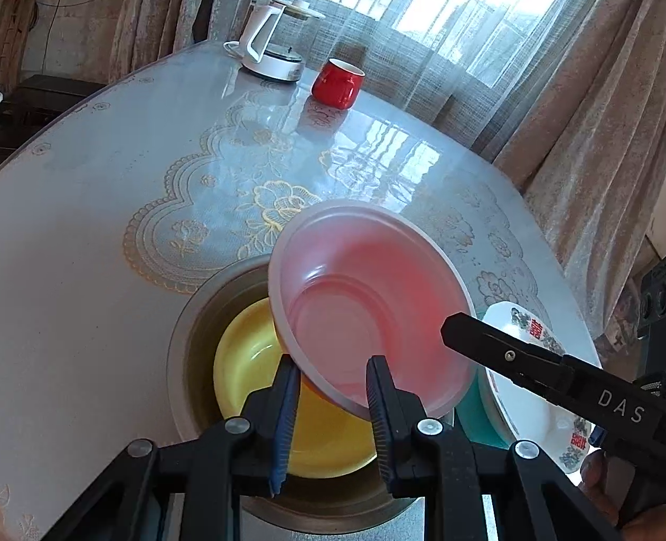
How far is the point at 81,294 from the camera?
181 mm

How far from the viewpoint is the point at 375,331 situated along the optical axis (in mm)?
188

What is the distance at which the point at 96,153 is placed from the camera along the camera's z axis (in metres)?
0.266

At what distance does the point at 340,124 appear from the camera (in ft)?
1.797

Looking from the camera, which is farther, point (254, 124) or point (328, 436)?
point (254, 124)

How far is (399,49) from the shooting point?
2.903ft

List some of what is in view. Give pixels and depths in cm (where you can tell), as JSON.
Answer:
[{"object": "white kettle", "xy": [277, 42]}, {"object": "teal dish", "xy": [472, 406], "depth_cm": 24.4}, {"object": "metal basin", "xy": [193, 311], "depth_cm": 16.3}, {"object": "patterned plate", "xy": [526, 416], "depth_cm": 26.2}, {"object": "yellow bowl", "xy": [256, 359], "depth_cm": 18.6}, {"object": "red cup", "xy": [338, 82], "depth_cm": 53.6}]

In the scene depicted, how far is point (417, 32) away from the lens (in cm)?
86.0

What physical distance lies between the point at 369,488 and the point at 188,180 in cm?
30.9

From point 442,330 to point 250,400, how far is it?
4.01 inches

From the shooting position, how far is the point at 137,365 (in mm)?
175

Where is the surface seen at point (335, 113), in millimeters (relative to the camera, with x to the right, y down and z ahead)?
(4, -301, 571)

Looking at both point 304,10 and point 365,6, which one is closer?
point 304,10

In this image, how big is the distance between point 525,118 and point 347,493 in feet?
3.855

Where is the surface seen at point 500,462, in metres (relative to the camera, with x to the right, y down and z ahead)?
(0.043, 0.049, 0.064)

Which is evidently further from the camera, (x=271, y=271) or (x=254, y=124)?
(x=254, y=124)

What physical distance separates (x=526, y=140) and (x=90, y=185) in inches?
46.70

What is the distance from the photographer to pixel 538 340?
0.324 m
